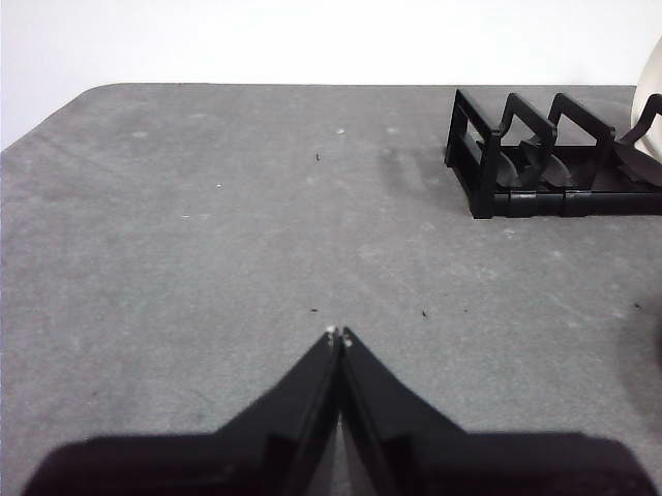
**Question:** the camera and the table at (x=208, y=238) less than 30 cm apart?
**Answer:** nope

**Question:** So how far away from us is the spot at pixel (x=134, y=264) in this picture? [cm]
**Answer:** 34.7

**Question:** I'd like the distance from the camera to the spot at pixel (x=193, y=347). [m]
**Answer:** 0.281

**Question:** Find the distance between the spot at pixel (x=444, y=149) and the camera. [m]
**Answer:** 0.536

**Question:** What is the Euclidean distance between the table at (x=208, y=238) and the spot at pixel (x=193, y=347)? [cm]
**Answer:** 11.8

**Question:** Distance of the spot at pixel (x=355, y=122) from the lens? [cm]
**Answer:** 60.3

